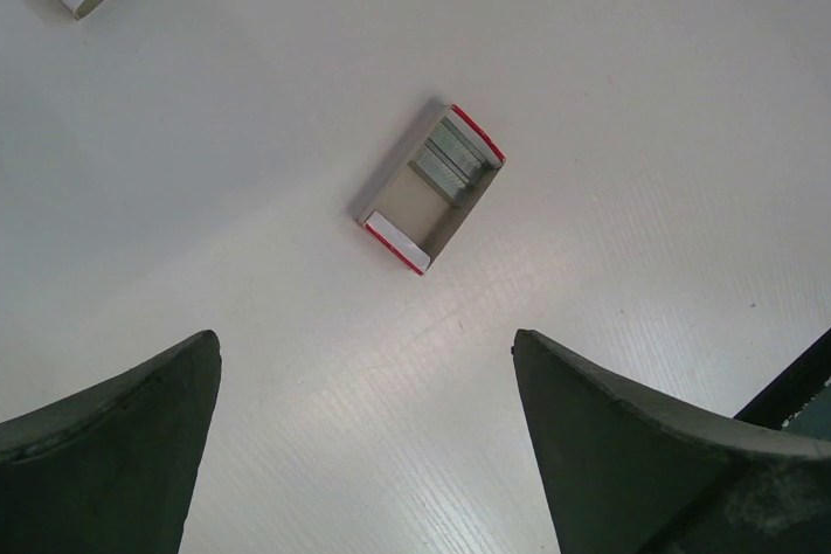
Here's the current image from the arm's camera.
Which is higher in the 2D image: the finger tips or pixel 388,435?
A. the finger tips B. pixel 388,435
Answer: A
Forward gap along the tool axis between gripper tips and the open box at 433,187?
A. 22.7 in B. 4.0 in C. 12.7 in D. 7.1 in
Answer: B
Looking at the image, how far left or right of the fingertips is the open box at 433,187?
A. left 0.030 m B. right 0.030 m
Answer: B
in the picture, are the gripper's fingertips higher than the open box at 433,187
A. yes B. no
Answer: B
